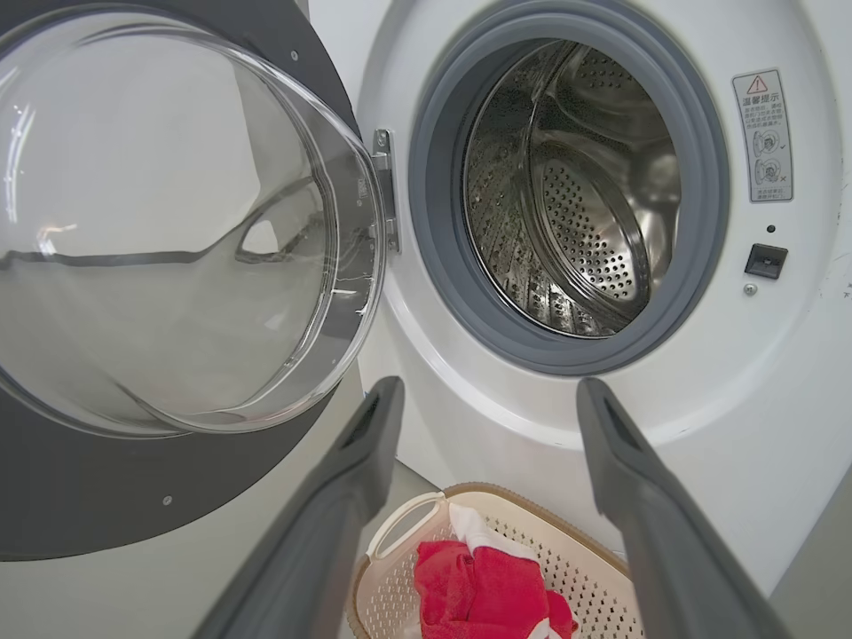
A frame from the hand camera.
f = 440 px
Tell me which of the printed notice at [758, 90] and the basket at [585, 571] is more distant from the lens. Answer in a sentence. Between the printed notice at [758, 90] and the basket at [585, 571], the more distant from the lens is the basket.
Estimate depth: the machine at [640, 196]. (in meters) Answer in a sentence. The distance between the lens and the machine at [640, 196] is 0.659 meters.
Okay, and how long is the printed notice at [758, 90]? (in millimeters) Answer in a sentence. Tip to tip, the printed notice at [758, 90] measures about 82 millimeters.
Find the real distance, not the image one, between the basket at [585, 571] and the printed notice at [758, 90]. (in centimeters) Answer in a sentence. Measured in 3D, the distance from the basket at [585, 571] to the printed notice at [758, 90] is 46.1 centimeters.
